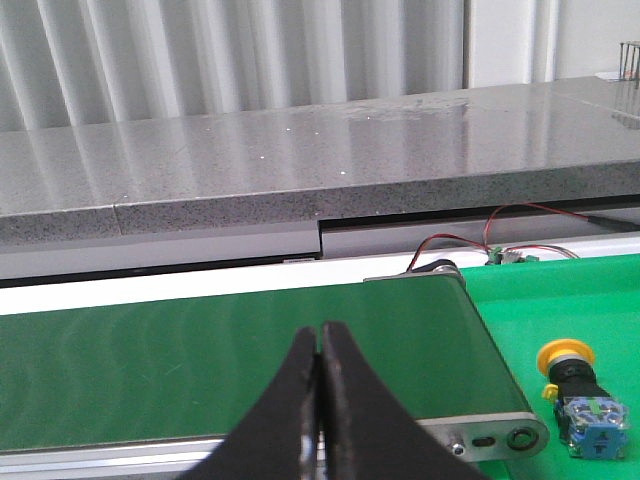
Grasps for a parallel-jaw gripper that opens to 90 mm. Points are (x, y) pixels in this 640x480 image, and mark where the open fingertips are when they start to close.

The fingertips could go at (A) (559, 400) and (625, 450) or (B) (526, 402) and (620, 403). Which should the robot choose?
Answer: B

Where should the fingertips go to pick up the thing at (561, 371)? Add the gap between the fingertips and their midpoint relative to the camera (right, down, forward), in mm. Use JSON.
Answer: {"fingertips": [[524, 366], [639, 447]], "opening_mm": 89, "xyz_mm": [174, 117, 333]}

